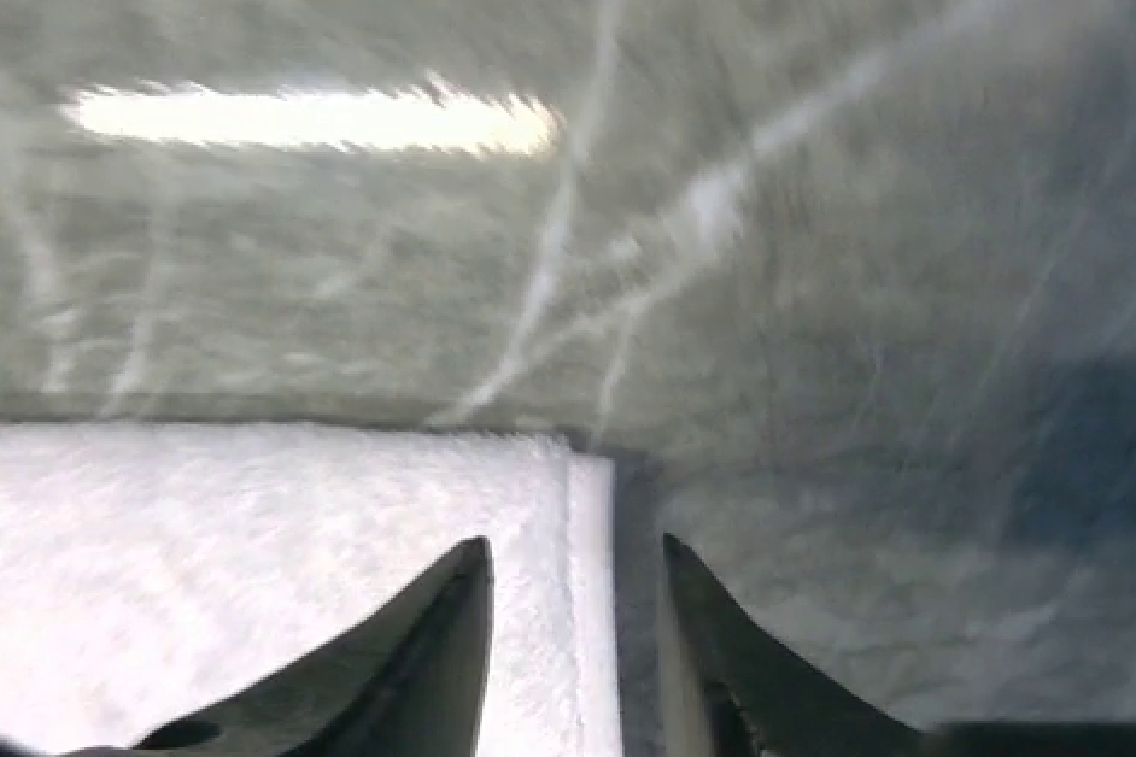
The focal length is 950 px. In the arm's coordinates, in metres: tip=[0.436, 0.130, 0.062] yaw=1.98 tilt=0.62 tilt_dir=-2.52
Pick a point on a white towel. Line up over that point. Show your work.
White towel: pixel (59, 589)
Spot straight below the gripper: (616, 476)
Error right in the image ≈ -0.125 m
Error up in the image ≈ -0.029 m
Image right, in the arm's axes = (cos(yaw), sin(yaw)) = (cos(1.98), sin(1.98)) = (-0.398, 0.917)
Image up, in the arm's axes = (-sin(yaw), cos(yaw)) = (-0.917, -0.398)
Move = error right × image right + error up × image up = -0.125 × (-0.398, 0.917) + (-0.029) × (-0.917, -0.398) = (0.076, -0.103) m
Target = tip + move = (0.436, 0.130) + (0.076, -0.103) = (0.512, 0.027) m
Length of the move = √(0.076² + (-0.103)²) = 0.128 m
Lined up already (within 0.02 m)? 0.128 ≥ 0.02, so no
